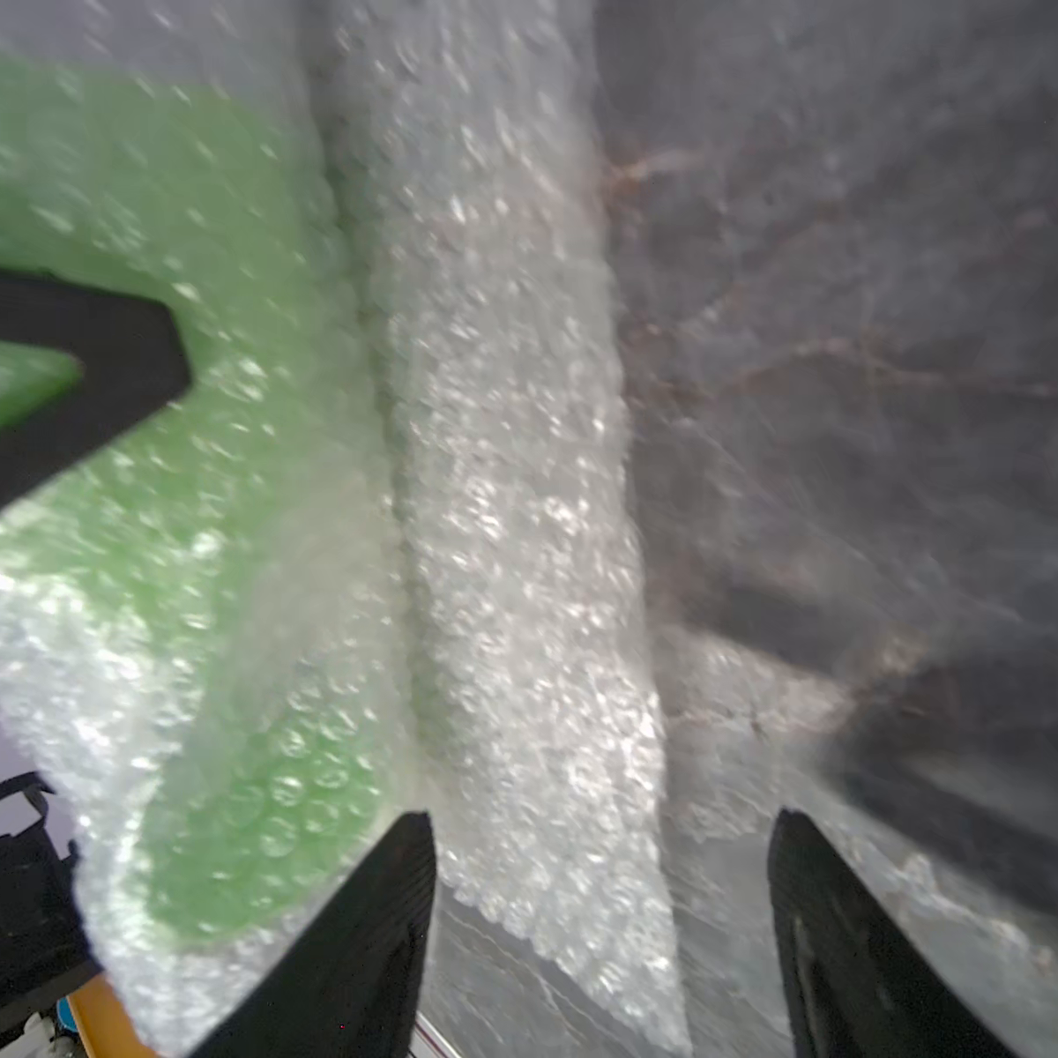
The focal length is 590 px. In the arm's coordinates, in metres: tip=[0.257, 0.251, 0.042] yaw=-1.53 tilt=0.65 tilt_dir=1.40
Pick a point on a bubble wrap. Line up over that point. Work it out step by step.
Bubble wrap: pixel (524, 551)
Where the gripper would land: (697, 736)
Error right in the image ~ -0.047 m
Error up in the image ~ 0.026 m
Image right, in the arm's axes = (cos(yaw), sin(yaw)) = (cos(-1.53), sin(-1.53)) = (0.041, -0.999)
Image up, in the arm's axes = (-sin(yaw), cos(yaw)) = (0.999, 0.041)
Move = error right * image right + error up * image up = -0.047 * (0.041, -0.999) + 0.026 * (0.999, 0.041) = (0.024, 0.048) m
New position = tip + move = (0.257, 0.251) + (0.024, 0.048) = (0.281, 0.299) m
Distance to move = sqrt(0.024**2 + 0.048**2) = 0.054 m
Lined up already (within 0.02 m)? 0.054 >= 0.02, so no
